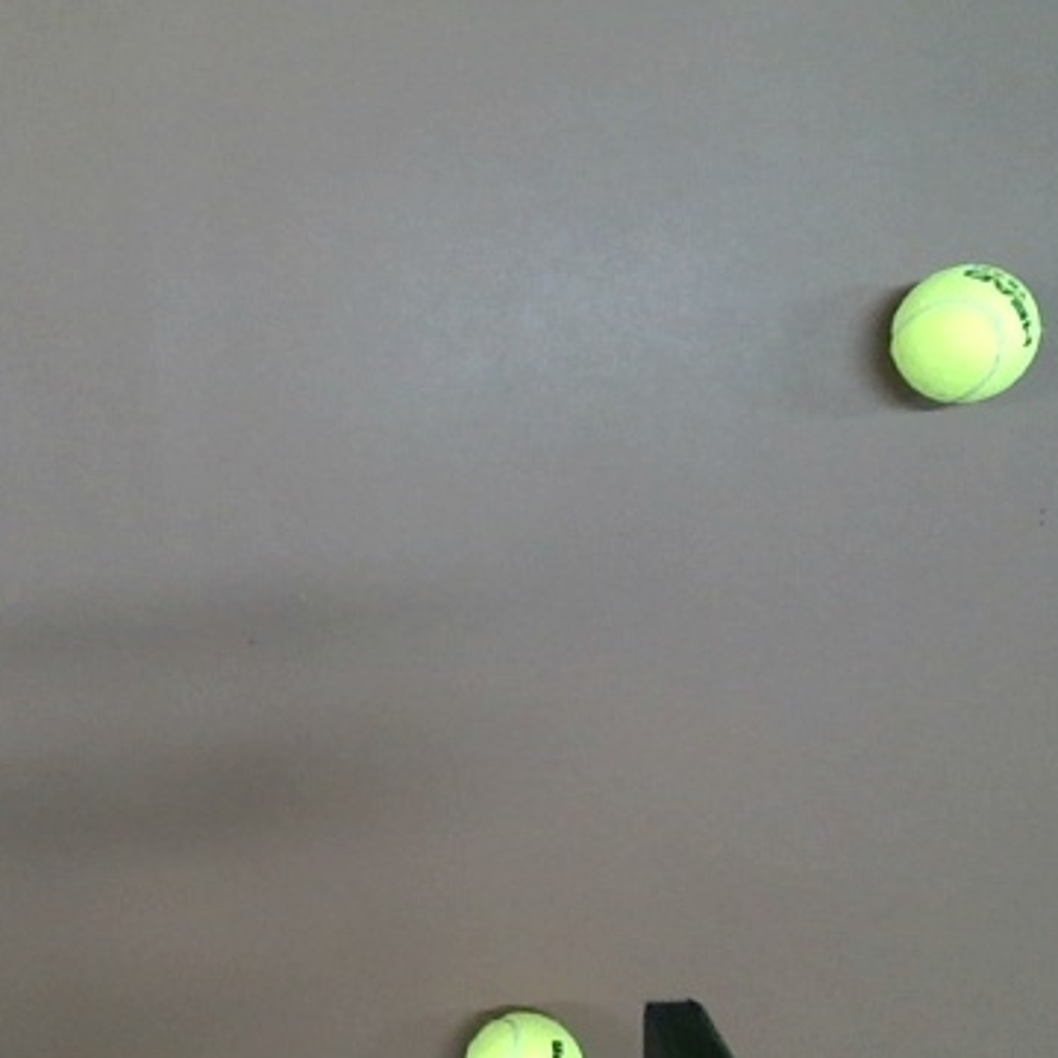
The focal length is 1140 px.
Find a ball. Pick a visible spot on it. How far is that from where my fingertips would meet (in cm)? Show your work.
Where the fingertips would meet: at (311, 1021), depth ≈ 16.4 cm
Ball: at (962, 336), depth ≈ 53.5 cm
Ahead = object depth - fingertip depth = 53.5 - 16.4 = 37.1 cm
Right of the fingertips ≈ 28.4 cm
Down from the fingertips ≈ -18.8 cm
Total distance = √(ahead² + right² + down²) = √(37.1² + 28.4² + (-18.8)²) = 50.4 cm
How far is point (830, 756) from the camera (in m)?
0.63
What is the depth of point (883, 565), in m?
0.61
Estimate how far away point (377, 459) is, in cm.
60.8
